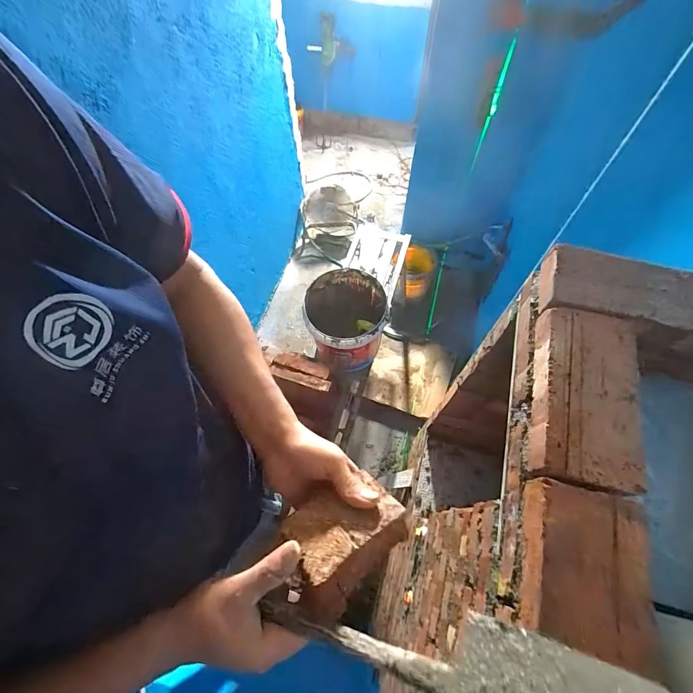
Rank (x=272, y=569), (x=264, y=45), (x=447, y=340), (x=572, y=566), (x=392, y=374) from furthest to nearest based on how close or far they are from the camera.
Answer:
(x=447, y=340)
(x=392, y=374)
(x=264, y=45)
(x=572, y=566)
(x=272, y=569)

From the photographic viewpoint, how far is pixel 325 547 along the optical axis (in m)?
0.322

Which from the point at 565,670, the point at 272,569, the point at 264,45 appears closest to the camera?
the point at 565,670

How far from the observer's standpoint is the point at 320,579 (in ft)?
0.976

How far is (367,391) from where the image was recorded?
86.97 inches

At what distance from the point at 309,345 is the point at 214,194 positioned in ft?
4.069

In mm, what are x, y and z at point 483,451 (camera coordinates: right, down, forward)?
(473, 363, 1238)

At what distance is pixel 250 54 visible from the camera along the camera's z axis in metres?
1.591

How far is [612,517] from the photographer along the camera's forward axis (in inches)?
14.28

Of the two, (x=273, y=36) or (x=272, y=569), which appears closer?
(x=272, y=569)

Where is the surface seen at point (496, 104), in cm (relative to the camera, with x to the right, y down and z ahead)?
(82.1, -133.1, 196.9)

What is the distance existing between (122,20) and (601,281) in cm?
137.9

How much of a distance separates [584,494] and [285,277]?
256.6 centimetres

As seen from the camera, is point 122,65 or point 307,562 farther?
point 122,65

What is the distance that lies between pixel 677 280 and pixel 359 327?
996 mm

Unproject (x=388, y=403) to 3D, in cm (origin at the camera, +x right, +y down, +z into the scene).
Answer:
(25.5, 34.7, 219.7)

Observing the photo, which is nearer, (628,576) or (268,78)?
(628,576)

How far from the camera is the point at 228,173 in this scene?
1633 mm

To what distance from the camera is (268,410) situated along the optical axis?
38.9 cm

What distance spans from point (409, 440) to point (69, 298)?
6.827 ft

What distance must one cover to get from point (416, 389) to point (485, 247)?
3.490ft

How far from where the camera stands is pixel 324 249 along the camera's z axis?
2791 mm

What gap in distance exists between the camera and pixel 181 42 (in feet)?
3.893
